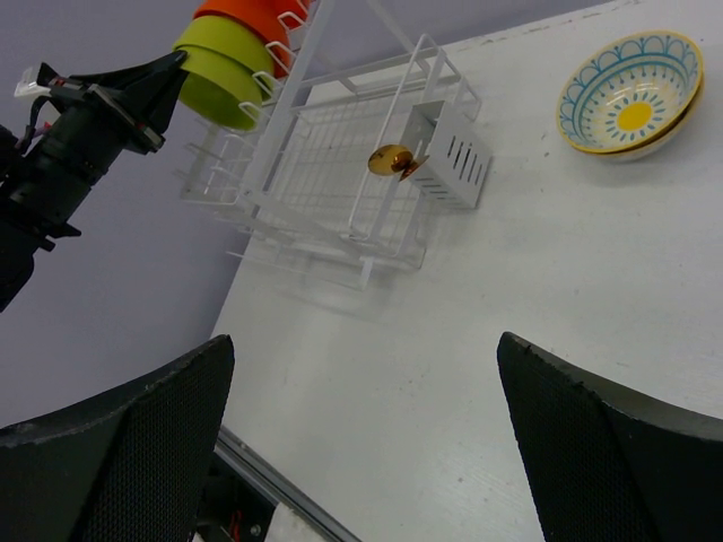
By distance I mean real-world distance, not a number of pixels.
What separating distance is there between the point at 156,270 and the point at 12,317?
22.3cm

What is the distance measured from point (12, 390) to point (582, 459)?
867 millimetres

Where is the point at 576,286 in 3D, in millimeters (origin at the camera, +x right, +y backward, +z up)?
(207, -444, -8)

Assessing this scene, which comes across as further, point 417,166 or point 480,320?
point 480,320

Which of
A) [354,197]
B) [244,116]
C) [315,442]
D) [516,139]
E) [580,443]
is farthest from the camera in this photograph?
[354,197]

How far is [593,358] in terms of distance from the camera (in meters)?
0.412

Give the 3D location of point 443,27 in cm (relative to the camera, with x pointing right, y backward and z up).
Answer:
(11.4, -69.2, 39.4)

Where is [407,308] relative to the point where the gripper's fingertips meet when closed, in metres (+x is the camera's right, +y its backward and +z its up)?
(0.049, -0.425, -0.022)

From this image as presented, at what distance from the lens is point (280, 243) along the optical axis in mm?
799

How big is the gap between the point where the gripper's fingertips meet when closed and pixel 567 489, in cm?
7.5

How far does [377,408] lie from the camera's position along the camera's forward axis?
551 mm

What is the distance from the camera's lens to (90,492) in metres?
0.073

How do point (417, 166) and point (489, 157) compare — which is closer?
point (417, 166)

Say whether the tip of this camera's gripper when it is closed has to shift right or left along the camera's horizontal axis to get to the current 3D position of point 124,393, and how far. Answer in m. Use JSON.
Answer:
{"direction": "left", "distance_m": 0.051}

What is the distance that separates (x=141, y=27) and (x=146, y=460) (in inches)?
34.14

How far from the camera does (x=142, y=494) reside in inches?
3.49

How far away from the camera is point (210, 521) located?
0.623m

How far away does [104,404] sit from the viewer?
88 mm

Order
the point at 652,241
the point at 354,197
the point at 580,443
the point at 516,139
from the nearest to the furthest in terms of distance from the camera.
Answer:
the point at 580,443, the point at 652,241, the point at 516,139, the point at 354,197

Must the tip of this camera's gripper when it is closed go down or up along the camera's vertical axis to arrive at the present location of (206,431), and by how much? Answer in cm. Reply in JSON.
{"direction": "down", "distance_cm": 2.5}

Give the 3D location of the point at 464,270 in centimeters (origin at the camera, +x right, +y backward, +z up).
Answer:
(11.4, -53.7, 0.9)

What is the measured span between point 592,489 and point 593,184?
45.2cm

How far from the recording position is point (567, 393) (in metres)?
0.095

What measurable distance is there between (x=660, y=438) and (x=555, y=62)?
60.4 cm

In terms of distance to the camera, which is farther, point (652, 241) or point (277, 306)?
point (277, 306)

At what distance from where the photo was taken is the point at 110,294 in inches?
30.28

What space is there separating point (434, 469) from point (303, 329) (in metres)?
0.306
